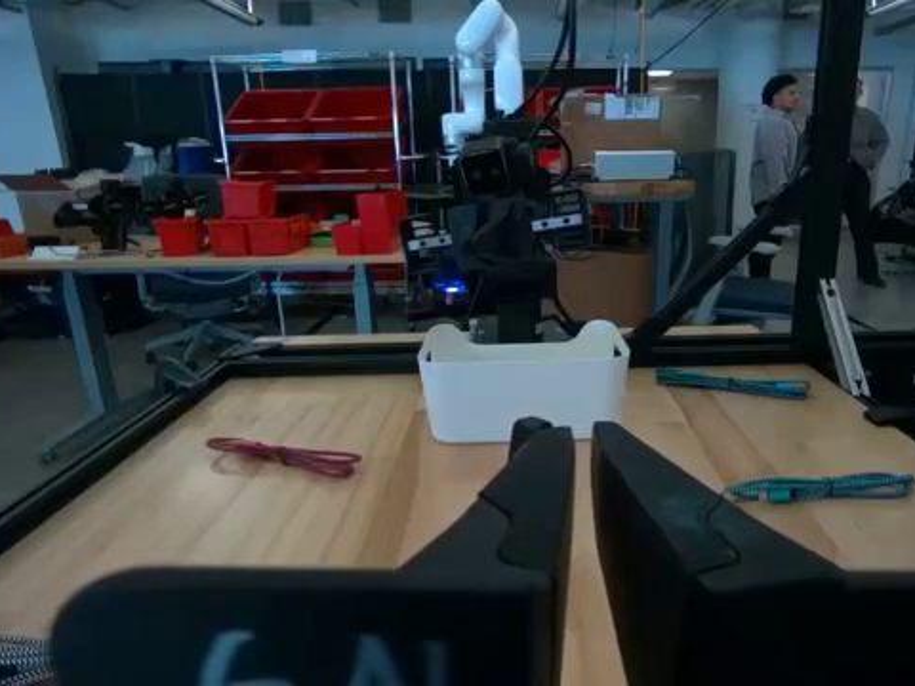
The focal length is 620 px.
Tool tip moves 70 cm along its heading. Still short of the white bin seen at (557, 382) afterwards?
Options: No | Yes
No
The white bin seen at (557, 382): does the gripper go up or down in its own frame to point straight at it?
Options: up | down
down
